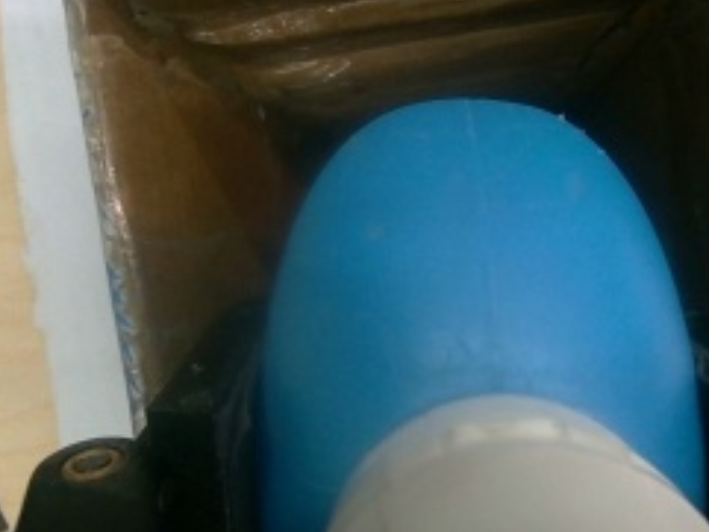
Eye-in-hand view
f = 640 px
At which pixel can you see the box, and how far away, in mm?
(216, 210), 131mm
The spot at pixel (169, 365) nearer to the lens than the spot at pixel (207, 110)? Return a boolean.
true
quick check: the spot at pixel (133, 22) or the jaw-clamped blue bottle at (466, 327) closer to cam?
the jaw-clamped blue bottle at (466, 327)
